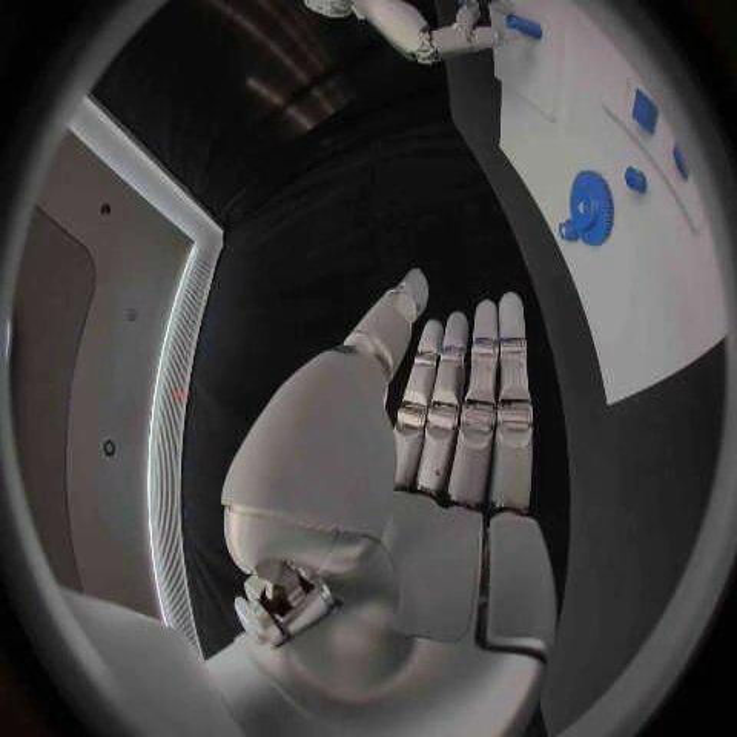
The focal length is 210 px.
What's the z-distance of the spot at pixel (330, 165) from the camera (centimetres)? Roughly 95.4 centimetres from the viewpoint.
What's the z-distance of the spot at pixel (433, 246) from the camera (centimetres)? Roughly 65.3 centimetres from the viewpoint.
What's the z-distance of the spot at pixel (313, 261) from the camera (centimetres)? Roughly 83.1 centimetres from the viewpoint.
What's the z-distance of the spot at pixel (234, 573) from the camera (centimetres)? Roughly 65.2 centimetres from the viewpoint.
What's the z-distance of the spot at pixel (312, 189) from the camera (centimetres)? Roughly 95.9 centimetres from the viewpoint.
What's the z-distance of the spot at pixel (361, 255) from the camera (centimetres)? Roughly 75.1 centimetres from the viewpoint.
